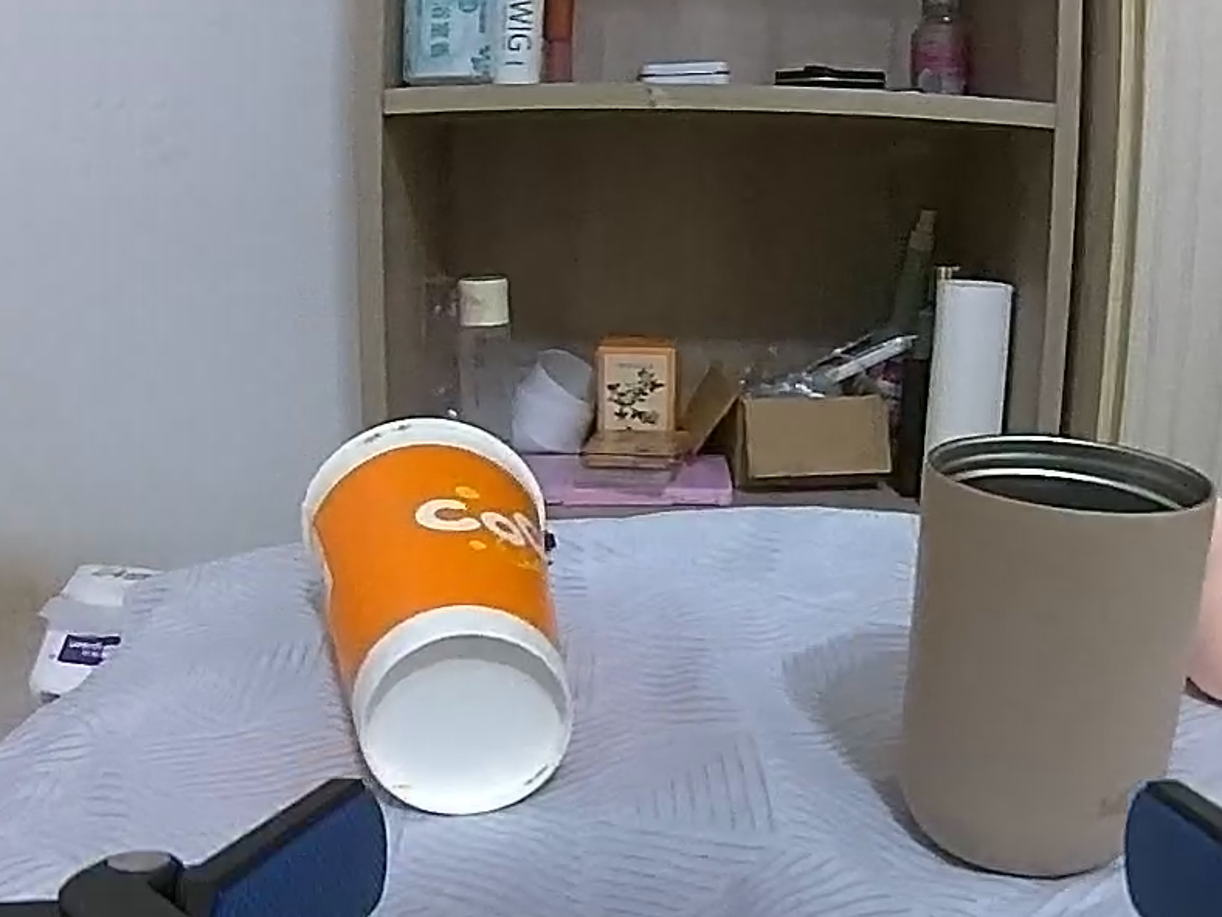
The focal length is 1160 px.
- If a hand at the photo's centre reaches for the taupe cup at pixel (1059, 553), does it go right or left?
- right
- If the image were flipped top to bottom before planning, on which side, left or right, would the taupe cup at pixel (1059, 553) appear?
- right
